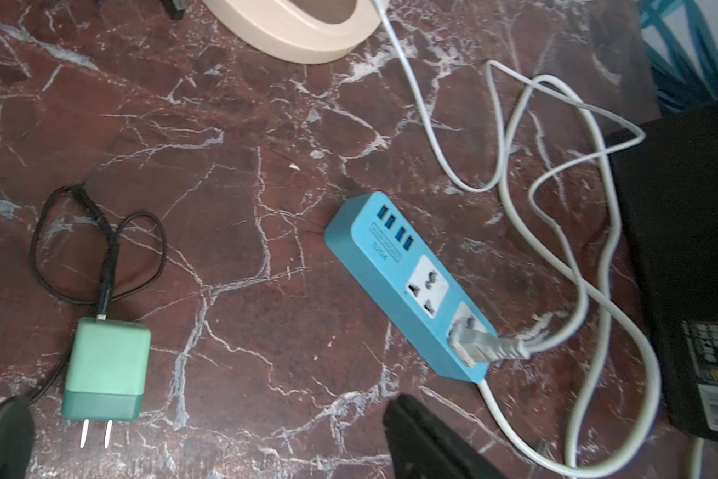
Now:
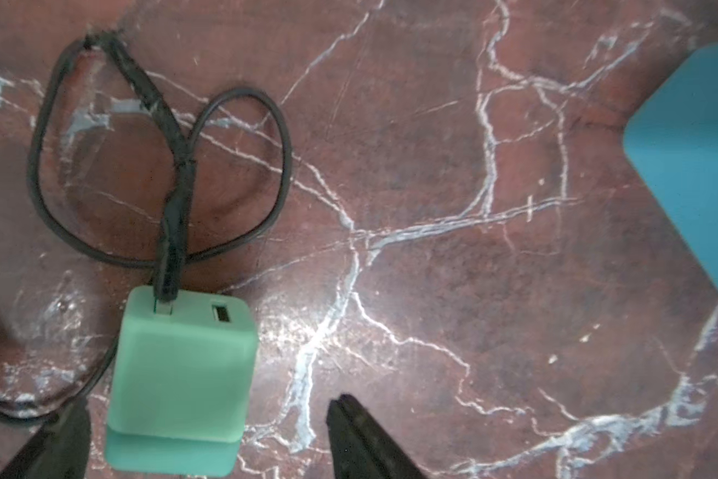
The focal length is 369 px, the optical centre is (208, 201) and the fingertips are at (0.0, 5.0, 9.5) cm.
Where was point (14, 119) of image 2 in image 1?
[18, 225]
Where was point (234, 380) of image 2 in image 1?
[140, 359]
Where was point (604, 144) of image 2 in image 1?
[317, 241]
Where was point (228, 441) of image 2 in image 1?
[135, 395]
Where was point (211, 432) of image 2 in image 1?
[127, 389]
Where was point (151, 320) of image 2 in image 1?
[94, 323]
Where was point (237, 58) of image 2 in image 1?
[139, 199]
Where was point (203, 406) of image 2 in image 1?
[122, 375]
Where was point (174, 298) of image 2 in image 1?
[106, 313]
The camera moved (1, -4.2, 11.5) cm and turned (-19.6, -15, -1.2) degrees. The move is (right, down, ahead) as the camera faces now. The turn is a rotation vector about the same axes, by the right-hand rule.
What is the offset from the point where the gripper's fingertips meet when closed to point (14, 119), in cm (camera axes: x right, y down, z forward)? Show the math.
In image 1: (18, 225)
Lens distortion: small
Without the rotation = (18, 225) rotated by (19.6, 15, 1.2) degrees = (125, 96)
Disparity in x = 125 - 14 = 111 px
Pixels from centre = 125 - 208 = -83 px
Depth = (focal length * move right - pixels from centre * move ahead) / disparity = (369 * 1 - (-83) * 11.5) / 111 = (369 - (-954.5)) / 111 = 1323.5 / 111 = 11.9 cm
Right of the camera ~ -6.3 cm
Down from the camera ~ -2.5 cm
Offset = (right, down, depth) - fingertips = (-6.3, -2.5, 11.9) - (0.0, 5.0, 9.5) = (-6.3, -7.5, 2.4) cm
Is that point where the fingertips would close? no
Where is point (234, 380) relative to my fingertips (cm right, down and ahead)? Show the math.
In image 1: (140, 359)
Lens distortion: small
Without the rotation = (140, 359) rotated by (19.6, 15, 1.2) degrees = (238, 222)
Disparity in y = 222 - 380 = -158 px
Pixels from centre = 222 - 201 = 21 px
Depth = (focal length * move down - pixels from centre * move ahead) / disparity = (369 * (-4.2) - 21 * 11.5) / (-158) = (-1549.8 - 241.5) / (-158) = -1791.3 / (-158) = 11.3 cm
Right of the camera ~ 0.8 cm
Down from the camera ~ 5.1 cm
Offset = (right, down, depth) - fingertips = (0.8, 5.1, 11.3) - (0.0, 5.0, 9.5) = (0.8, 0.1, 1.8) cm
Is that point where the fingertips would close? no
